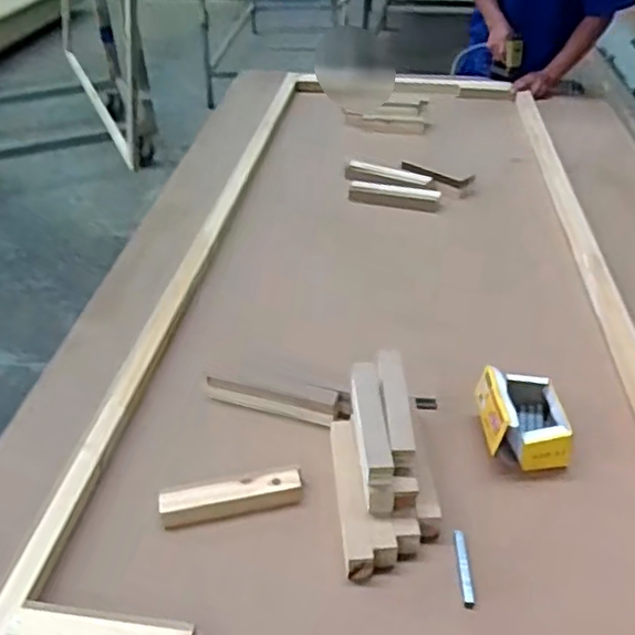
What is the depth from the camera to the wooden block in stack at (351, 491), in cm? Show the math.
Edges: (343, 420), (362, 581)
Actual span across the line of sight ≈ 21.8 cm
Span in pixels = sqrt((362 - 343)^2 + (581 - 420)^2) = 162 px
Focal length ≈ 670 px
Depth = focal length * actual span / span in pixels = 670 * 21.8 / 162 = 90.2 cm
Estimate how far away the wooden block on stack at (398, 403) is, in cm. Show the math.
Edges: (387, 349), (407, 469)
Actual span across the line of sight ≈ 16.3 cm
Span in pixels = sqrt((407 - 387)^2 + (469 - 349)^2) = 122 px
Depth = focal length * actual span / span in pixels = 670 * 16.3 / 122 = 89.5 cm
